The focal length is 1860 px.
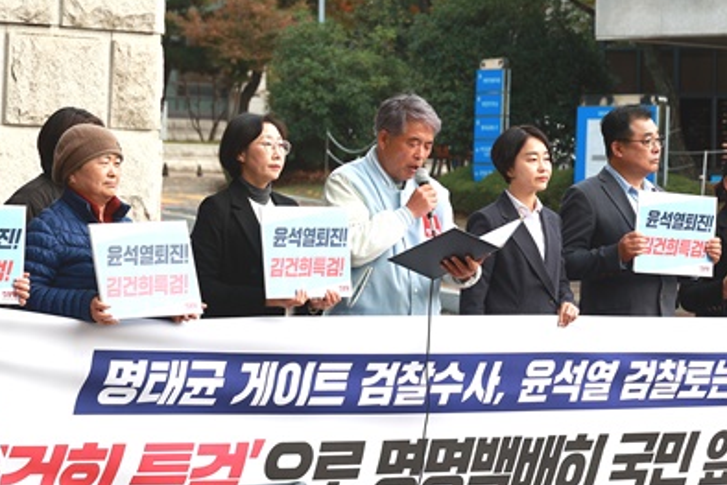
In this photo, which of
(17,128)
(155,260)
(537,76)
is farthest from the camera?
(537,76)

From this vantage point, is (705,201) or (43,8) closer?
(705,201)

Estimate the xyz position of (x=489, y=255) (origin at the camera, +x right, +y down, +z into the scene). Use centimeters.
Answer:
(56, 6, 820)

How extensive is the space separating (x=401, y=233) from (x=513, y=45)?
108 ft

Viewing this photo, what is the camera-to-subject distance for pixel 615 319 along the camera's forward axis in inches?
324

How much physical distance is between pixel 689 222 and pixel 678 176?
26.0 m

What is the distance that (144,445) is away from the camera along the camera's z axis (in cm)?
732

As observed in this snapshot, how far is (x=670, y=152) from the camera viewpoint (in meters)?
35.2

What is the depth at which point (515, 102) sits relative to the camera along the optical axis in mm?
39393

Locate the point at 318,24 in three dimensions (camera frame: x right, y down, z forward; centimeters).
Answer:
(-104, -500, 4285)

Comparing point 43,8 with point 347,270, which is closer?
point 347,270

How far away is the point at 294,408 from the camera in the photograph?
24.9 ft

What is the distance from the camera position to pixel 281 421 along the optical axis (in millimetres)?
7568

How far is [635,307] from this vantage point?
859 cm

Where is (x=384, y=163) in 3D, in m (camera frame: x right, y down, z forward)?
(0.09, -0.34, 8.08)

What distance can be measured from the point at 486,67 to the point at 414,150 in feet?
90.1

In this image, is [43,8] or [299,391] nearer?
[299,391]

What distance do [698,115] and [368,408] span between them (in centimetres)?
3122

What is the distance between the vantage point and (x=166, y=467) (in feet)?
24.1

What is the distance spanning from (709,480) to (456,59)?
33020 millimetres

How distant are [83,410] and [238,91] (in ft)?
189

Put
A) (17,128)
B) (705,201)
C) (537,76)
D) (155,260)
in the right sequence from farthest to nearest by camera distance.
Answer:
(537,76) > (17,128) > (705,201) > (155,260)

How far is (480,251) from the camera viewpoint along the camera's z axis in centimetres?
763
